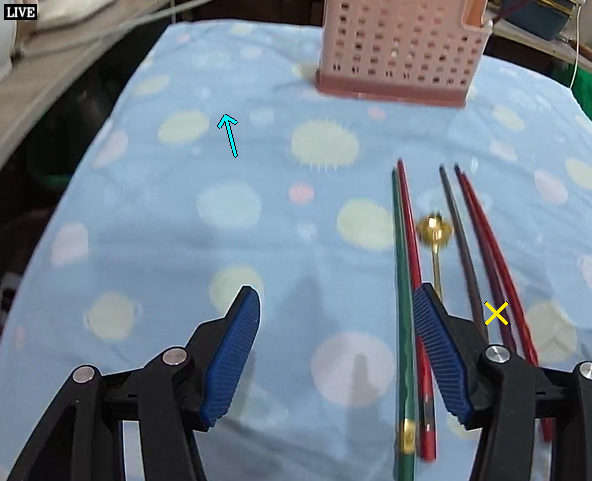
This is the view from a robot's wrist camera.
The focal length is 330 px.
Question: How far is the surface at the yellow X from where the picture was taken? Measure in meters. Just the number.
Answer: 0.200

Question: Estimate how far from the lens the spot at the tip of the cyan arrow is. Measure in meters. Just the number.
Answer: 0.312

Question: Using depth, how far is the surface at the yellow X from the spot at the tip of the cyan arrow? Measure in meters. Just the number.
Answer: 0.297

